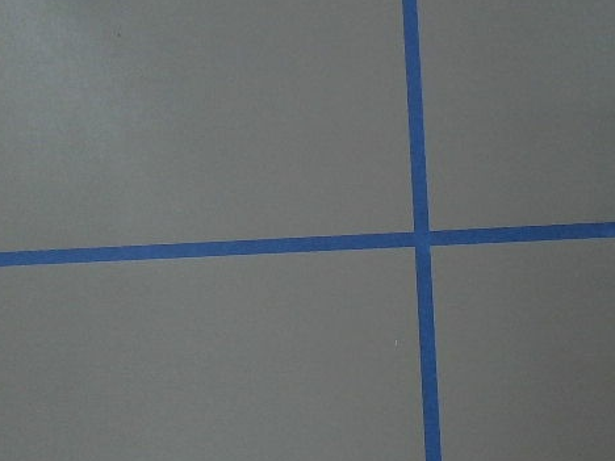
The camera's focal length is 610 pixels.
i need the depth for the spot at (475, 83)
Roughly 404 mm
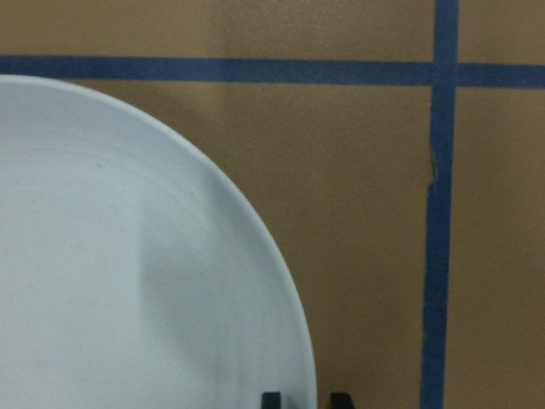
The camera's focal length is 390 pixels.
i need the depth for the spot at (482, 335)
Roughly 164 mm
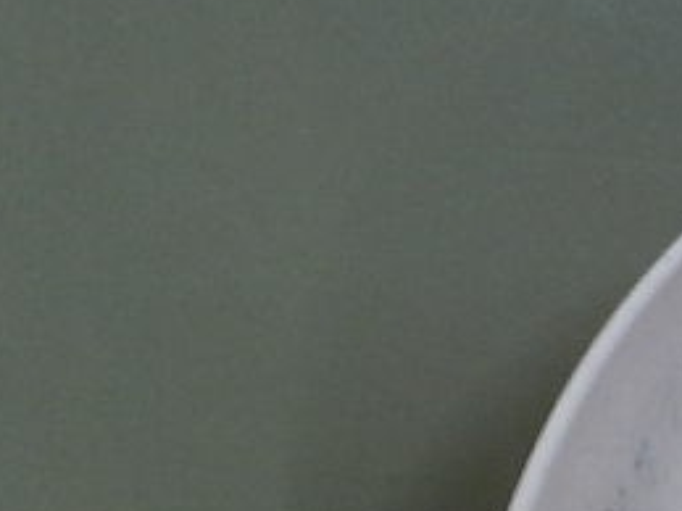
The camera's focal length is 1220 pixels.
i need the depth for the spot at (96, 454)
Roughly 184 mm
